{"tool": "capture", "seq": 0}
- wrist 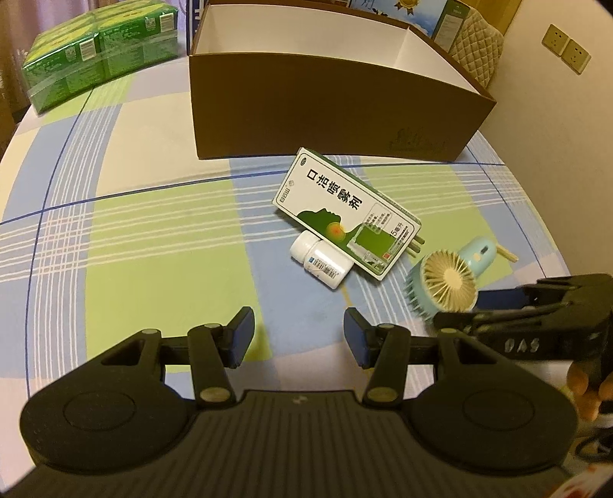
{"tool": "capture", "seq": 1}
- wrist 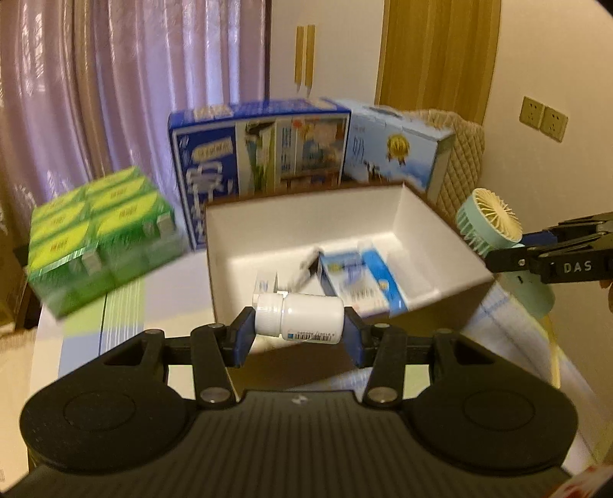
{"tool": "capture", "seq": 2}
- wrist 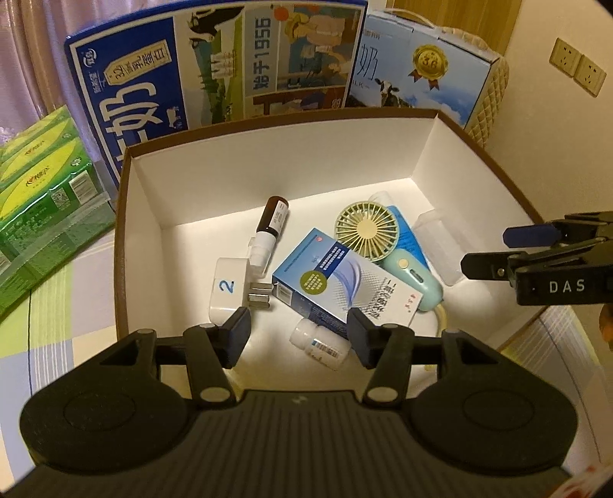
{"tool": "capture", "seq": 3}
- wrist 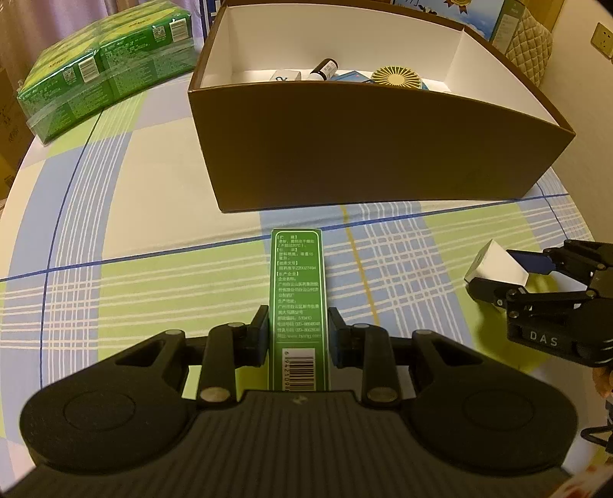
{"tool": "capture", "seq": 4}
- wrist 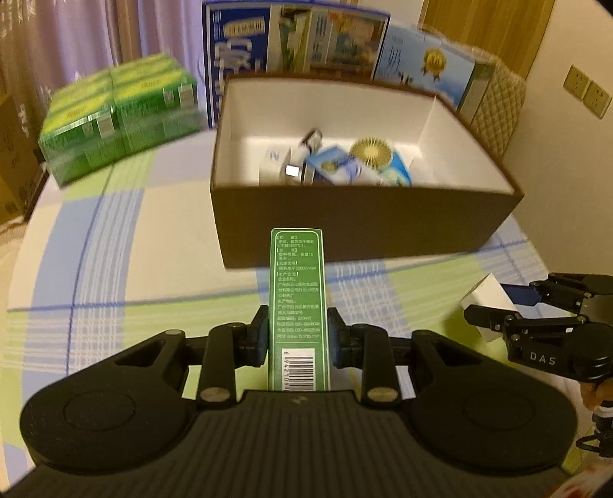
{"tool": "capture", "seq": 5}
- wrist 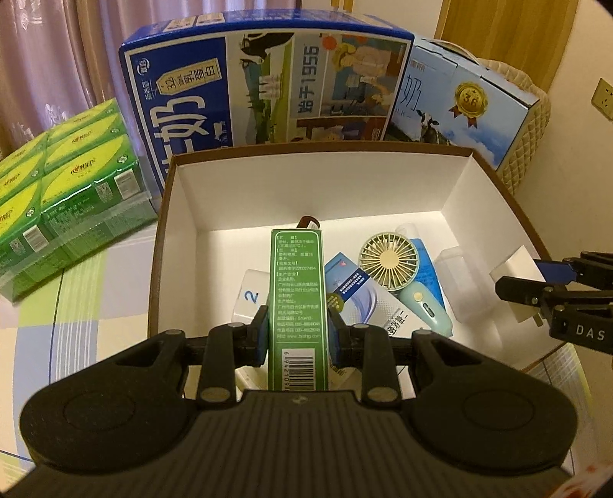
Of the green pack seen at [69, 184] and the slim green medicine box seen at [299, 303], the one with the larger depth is the green pack.
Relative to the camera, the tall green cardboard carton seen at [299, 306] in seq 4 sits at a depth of 141 mm.
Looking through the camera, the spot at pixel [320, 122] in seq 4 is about 429 mm away.
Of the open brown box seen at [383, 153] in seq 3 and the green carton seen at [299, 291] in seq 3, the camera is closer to the green carton.
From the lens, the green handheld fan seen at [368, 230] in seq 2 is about 267 mm away.
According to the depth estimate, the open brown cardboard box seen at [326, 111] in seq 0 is 254 mm from the camera.
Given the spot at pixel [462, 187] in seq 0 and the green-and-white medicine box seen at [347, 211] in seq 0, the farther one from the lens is the spot at pixel [462, 187] in seq 0.
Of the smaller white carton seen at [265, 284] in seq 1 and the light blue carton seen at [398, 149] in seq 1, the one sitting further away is the light blue carton.
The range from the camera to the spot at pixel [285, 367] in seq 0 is 193 mm.
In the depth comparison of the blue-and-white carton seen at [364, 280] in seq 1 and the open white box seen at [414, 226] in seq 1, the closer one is the blue-and-white carton.
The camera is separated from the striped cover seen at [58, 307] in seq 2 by 226 mm.
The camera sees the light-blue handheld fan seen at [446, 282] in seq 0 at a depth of 213 mm.
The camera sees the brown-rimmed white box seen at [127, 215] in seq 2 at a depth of 178 mm.
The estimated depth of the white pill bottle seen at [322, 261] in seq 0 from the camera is 216 mm.
